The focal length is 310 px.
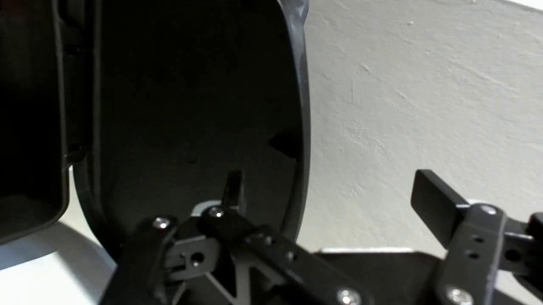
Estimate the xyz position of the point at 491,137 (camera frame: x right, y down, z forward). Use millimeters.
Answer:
(258, -19, 369)

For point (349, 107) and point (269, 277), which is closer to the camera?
point (269, 277)

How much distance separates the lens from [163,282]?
0.087m

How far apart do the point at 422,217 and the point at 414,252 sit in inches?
2.45

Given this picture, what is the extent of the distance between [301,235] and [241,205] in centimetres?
48.7

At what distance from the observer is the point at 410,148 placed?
43.5 centimetres

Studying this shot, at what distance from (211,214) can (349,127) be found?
412 mm

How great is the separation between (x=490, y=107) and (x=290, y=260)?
1.267ft

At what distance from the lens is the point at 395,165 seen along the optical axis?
453 mm

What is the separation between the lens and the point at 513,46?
0.343m

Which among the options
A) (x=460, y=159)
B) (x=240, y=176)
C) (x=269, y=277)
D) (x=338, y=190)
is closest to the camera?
(x=269, y=277)

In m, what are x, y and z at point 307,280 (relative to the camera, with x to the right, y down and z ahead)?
(0.008, 0.030, 0.074)

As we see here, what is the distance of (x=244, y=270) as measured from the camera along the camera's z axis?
95mm

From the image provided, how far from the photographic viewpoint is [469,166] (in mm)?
389

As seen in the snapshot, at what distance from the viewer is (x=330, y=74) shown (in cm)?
50.4

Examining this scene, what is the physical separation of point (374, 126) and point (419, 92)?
0.254 feet

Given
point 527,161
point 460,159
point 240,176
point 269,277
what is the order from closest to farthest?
1. point 269,277
2. point 240,176
3. point 527,161
4. point 460,159

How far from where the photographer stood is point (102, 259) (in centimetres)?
48.8

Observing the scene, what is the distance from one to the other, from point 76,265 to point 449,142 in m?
0.555

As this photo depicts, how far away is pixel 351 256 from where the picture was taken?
0.095m

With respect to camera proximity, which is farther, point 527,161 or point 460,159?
point 460,159

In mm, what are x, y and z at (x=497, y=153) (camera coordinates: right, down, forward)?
(265, 1, 367)
